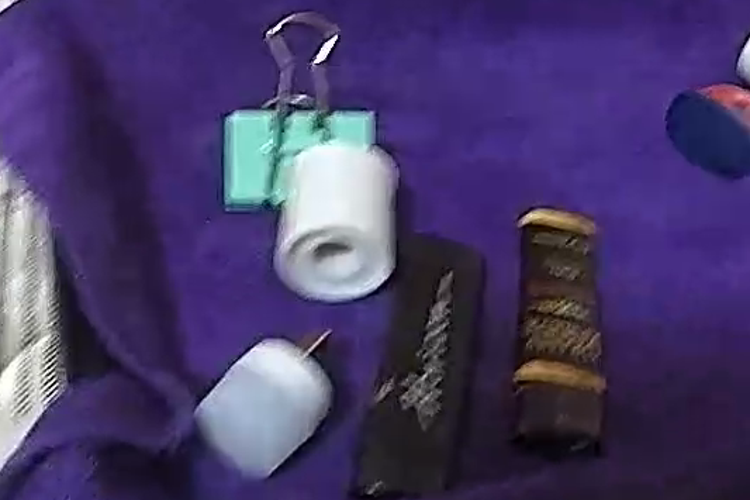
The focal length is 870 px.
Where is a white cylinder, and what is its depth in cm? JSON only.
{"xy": [339, 223], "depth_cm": 21.0}
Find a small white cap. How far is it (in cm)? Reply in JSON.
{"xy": [265, 406], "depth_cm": 18.6}
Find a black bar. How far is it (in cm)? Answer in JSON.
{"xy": [424, 385], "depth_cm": 19.9}
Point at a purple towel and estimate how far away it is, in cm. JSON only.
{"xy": [438, 33], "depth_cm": 29.9}
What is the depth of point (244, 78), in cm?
28.2
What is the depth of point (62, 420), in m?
0.16
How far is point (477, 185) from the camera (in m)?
0.26
